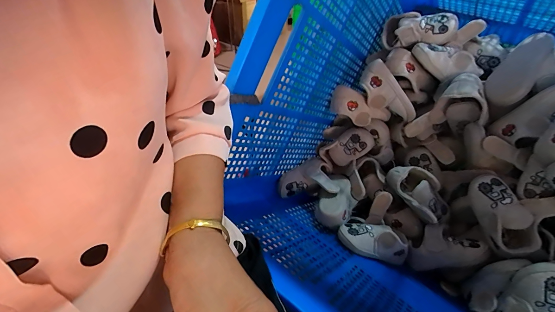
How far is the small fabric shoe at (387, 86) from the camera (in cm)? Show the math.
Edges: (367, 63), (406, 121)
Real size across the view: about 14.7 cm
Size in pixels = sqrt((406 - 367)^2 + (121 - 63)^2) = 70 px
Focal length: about 270 px
Depth = focal length * real size / size in pixels = 270 * 14.7 / 70 = 56.7 cm
